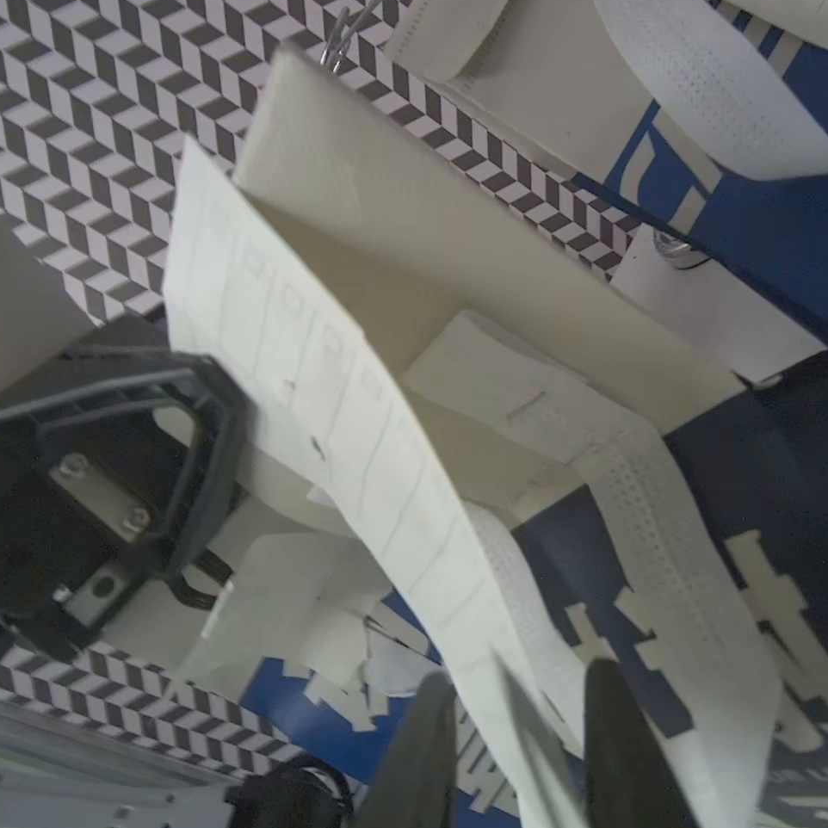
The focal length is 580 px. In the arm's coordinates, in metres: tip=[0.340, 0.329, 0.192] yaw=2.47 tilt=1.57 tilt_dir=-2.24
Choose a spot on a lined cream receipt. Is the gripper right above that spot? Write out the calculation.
Lined cream receipt: at (332, 403)
Spot straight below the gripper: (506, 689)
Gap right in the picture ≈ 0.006 m (measured in the arm's xy plane; from this camera angle, the point appears left of the landing spot)
Gap up in the picture ≈ 0.036 m
Picture right, in the arm's axes = (cos(yaw), sin(yaw)) = (cos(2.47), sin(2.47)) = (-0.783, 0.622)
Picture up, in the arm's axes = (-sin(yaw), cos(yaw)) = (-0.622, -0.783)
Move = gap right × picture right + gap up × picture up = 0.006 × (-0.783, 0.622) + 0.036 × (-0.622, -0.783) = (-0.027, -0.024) m
Target = tip + move = (0.340, 0.329) + (-0.027, -0.024) = (0.313, 0.305) m
Length of the move = √((-0.027)² + (-0.024)²) = 0.036 m
Lined up (within 0.02 m)? 0.036 ≥ 0.02, so no
